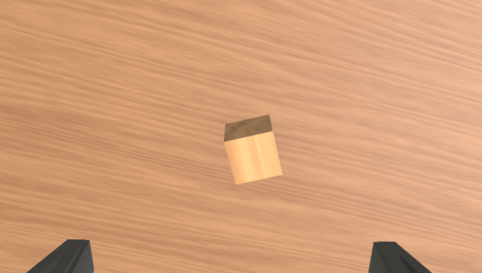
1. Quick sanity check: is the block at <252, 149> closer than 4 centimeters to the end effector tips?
no
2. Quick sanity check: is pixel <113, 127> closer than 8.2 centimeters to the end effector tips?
no
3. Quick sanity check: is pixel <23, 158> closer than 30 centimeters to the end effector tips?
yes
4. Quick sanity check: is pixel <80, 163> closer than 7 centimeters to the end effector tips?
no
